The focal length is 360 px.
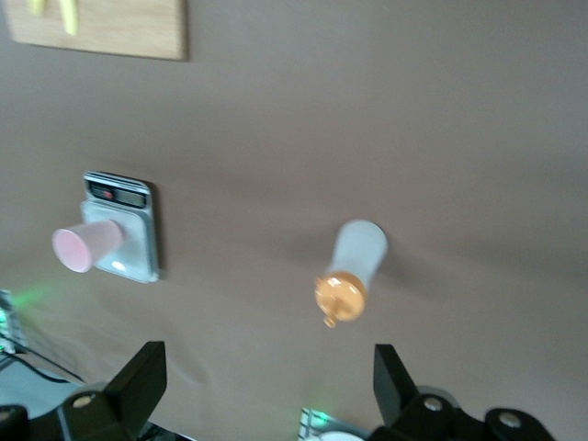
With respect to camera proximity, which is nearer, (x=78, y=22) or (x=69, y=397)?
(x=69, y=397)

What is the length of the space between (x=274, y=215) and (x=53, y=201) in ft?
1.659

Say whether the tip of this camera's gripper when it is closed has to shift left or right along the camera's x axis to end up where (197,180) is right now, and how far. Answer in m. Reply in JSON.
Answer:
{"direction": "left", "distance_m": 0.153}

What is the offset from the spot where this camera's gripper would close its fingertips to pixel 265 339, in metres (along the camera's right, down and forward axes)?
(-0.047, 0.163, 0.510)

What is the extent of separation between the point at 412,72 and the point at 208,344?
0.622 meters

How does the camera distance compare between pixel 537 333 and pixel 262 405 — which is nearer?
pixel 537 333

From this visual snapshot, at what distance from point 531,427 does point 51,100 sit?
0.793 meters

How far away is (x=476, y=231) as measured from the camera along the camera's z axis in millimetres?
466

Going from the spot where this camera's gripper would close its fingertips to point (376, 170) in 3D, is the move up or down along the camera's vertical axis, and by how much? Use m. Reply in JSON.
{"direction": "up", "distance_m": 0.130}

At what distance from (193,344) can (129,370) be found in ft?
2.228

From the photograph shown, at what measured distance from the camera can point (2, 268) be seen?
90.3 cm

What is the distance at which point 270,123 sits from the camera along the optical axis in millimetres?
511

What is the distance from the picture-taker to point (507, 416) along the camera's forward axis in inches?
3.78

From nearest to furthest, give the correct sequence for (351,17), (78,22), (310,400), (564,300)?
1. (351,17)
2. (564,300)
3. (78,22)
4. (310,400)

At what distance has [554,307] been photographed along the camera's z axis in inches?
18.36

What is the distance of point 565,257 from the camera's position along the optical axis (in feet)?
1.443

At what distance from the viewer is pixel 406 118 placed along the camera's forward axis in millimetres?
446

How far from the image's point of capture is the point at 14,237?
32.83 inches

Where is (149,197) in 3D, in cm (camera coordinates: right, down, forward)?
(-25.5, -4.4, 61.6)

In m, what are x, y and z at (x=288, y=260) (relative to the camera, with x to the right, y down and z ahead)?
(-0.012, 0.063, 0.586)

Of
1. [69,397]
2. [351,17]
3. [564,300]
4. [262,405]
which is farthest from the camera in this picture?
[262,405]

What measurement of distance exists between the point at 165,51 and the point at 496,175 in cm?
47.9

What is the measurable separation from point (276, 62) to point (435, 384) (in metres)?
0.553

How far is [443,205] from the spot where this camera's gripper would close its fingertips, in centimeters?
37.6

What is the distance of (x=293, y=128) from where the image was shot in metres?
0.501

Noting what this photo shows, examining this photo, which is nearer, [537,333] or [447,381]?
[537,333]

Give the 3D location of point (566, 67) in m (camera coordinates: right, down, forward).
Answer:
(0.285, -0.163, 0.372)
